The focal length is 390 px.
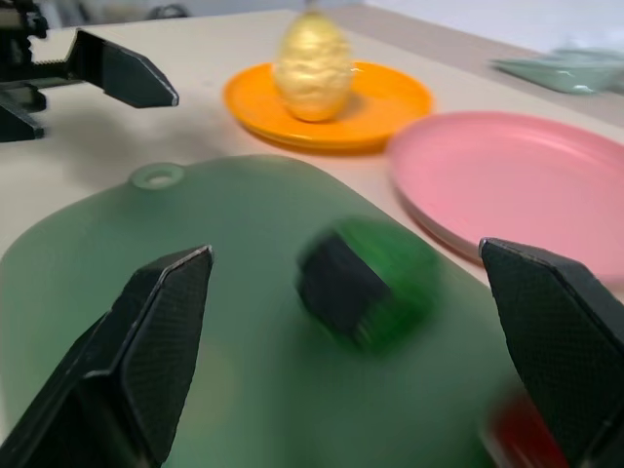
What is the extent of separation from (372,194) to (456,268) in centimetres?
8.4

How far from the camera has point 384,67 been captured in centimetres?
41.9

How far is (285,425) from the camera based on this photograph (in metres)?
0.149

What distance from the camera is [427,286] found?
14.8 centimetres

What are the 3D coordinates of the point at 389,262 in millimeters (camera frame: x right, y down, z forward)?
(31, 11, 147)

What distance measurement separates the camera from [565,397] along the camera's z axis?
69 millimetres

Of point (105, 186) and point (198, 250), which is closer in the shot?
point (198, 250)

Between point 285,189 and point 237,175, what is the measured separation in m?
0.039

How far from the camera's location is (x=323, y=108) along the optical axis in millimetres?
334

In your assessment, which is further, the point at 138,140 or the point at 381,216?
the point at 138,140

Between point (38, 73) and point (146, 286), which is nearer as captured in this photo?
point (146, 286)

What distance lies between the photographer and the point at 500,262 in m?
0.091

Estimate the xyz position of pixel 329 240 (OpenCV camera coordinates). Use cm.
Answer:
(0.9, 0.3, 16.2)

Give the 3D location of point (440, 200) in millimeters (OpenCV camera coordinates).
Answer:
(92, -23, 266)

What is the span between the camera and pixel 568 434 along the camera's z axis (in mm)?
68

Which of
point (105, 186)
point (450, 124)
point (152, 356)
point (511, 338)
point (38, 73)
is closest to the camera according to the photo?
point (152, 356)

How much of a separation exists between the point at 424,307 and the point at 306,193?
0.141m

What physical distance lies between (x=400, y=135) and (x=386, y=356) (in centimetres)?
18.8

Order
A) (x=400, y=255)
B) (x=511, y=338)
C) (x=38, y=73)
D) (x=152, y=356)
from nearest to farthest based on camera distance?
(x=152, y=356) < (x=511, y=338) < (x=400, y=255) < (x=38, y=73)

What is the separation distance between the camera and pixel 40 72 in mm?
210

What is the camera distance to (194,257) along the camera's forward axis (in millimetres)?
87

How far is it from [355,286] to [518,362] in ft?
0.233

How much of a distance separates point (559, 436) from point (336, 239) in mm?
102
